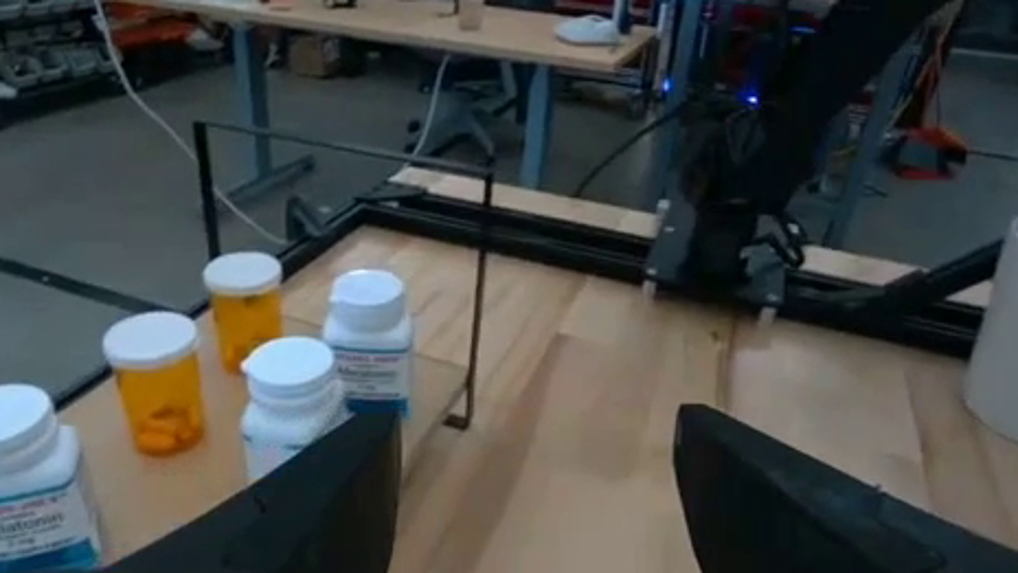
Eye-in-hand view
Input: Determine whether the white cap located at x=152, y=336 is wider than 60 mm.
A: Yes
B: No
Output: B
